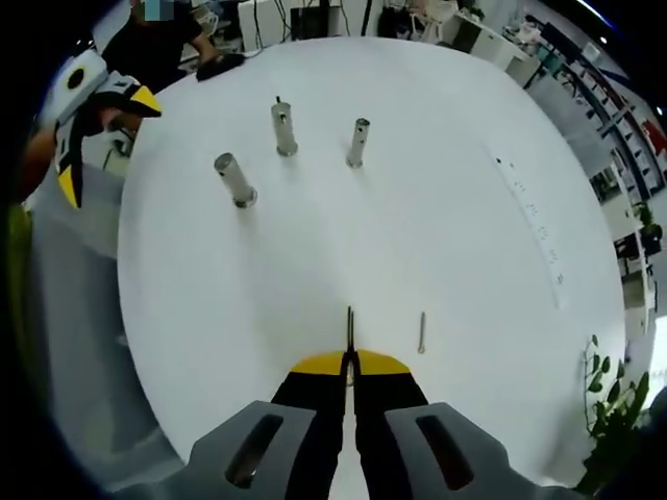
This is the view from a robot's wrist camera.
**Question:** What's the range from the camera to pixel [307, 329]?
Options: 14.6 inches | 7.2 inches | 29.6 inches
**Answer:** 7.2 inches

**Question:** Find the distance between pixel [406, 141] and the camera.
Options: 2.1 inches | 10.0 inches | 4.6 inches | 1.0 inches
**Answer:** 10.0 inches

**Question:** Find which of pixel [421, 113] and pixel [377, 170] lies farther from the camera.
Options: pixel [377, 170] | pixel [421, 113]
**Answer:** pixel [421, 113]

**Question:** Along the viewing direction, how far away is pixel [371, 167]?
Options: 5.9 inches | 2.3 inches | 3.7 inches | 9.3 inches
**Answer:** 9.3 inches

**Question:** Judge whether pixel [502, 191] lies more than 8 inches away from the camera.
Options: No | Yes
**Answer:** Yes

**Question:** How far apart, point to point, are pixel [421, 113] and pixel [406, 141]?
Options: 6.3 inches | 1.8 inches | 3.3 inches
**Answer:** 3.3 inches

